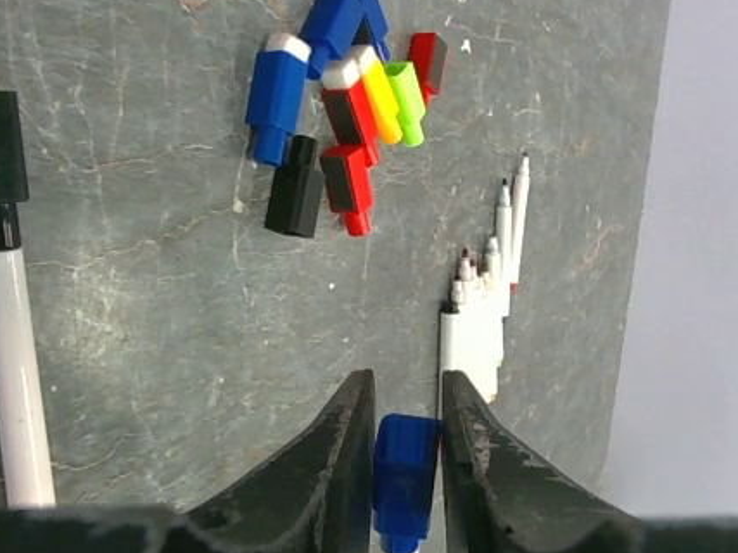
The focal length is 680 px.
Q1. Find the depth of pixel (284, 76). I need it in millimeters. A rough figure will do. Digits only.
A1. 213

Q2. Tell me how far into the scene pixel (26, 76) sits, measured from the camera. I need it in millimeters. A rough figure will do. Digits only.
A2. 159

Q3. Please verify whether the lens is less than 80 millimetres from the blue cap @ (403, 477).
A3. no

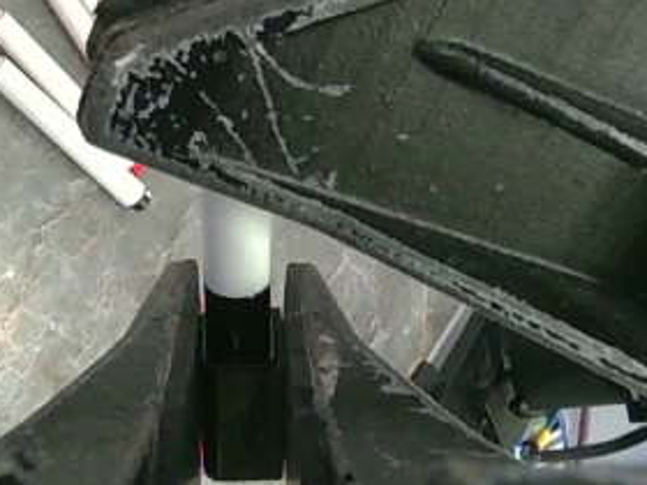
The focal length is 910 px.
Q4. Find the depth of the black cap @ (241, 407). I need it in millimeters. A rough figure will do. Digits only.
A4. 122

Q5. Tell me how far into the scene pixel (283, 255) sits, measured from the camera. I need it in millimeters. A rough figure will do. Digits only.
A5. 383

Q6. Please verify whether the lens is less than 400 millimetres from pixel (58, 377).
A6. yes

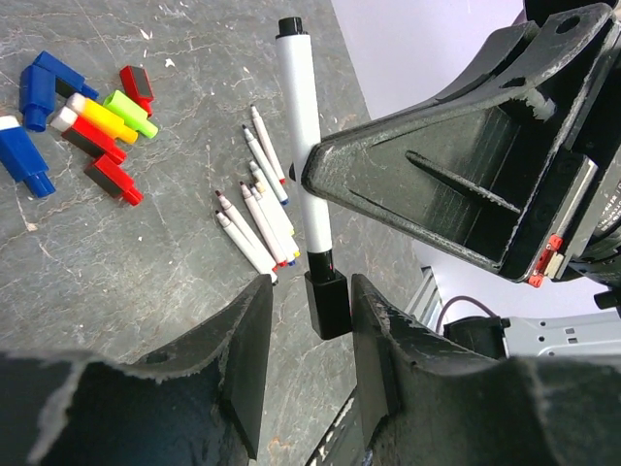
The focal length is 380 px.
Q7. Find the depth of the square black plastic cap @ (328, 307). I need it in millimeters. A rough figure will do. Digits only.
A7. 131

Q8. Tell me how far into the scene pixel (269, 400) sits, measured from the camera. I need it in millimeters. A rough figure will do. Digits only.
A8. 298

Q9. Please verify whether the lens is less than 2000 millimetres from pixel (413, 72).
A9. yes

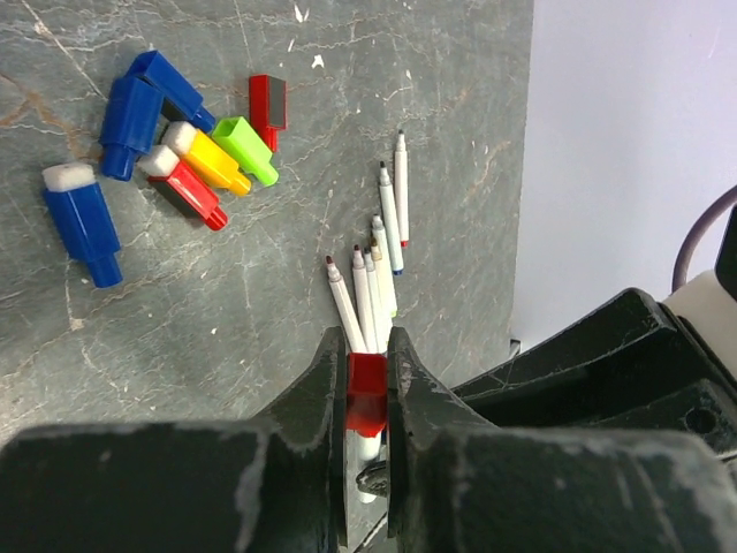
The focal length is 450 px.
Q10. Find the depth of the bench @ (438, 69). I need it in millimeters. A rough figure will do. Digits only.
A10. 381

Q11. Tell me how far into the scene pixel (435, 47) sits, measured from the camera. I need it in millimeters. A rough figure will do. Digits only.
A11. 372

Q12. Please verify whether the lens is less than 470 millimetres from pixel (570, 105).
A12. no

